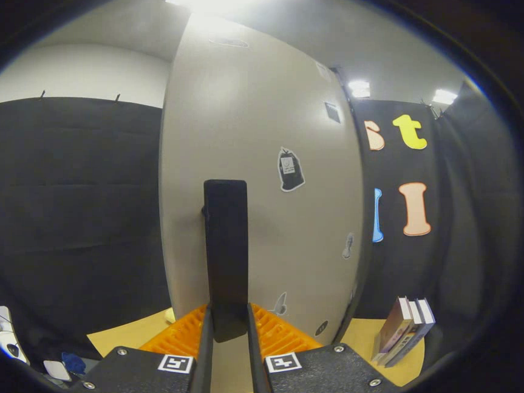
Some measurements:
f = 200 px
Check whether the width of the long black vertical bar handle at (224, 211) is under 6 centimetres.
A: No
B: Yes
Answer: B
